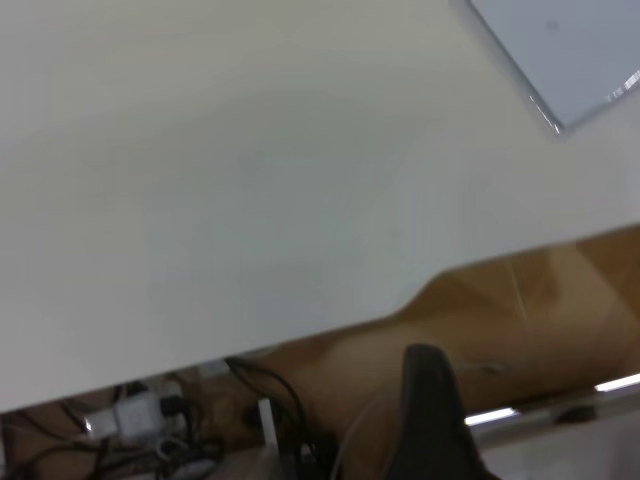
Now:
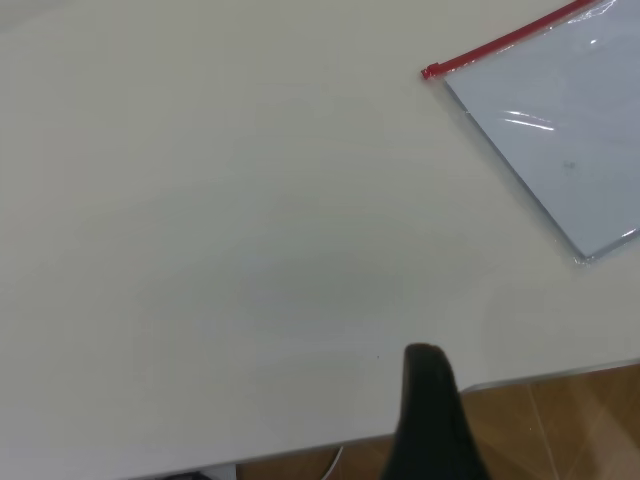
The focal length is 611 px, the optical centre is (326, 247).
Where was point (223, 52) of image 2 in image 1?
out of view
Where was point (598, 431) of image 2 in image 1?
[560, 255]
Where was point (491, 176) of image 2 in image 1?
[467, 38]
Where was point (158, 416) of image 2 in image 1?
[141, 321]
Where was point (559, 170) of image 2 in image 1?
[540, 27]
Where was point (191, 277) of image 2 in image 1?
[153, 176]
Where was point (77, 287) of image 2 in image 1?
[32, 195]
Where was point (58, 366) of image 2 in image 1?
[29, 279]
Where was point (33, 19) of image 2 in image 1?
out of view
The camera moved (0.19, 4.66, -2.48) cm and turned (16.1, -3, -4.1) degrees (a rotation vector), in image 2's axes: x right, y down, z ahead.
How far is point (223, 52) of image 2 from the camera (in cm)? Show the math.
In image 1: out of view, so can't triangulate
Estimated depth: about 61.4 cm
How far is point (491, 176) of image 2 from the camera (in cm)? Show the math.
In image 1: (467, 38)
Lens distortion: small
Corrected for the turn = (467, 38) rotated by (-16.1, 3, 4.1) degrees = (501, 227)
Disparity in y = 227 - 176 = 51 px
Pixels from centre = 227 - 247 = -20 px
Depth = (focal length * move down - pixels from centre * move ahead) / disparity = (611 * 4.66 - (-20) * (-2.48)) / 51 = (2847.26 - 49.6) / 51 = 2797.66 / 51 = 54.9 cm
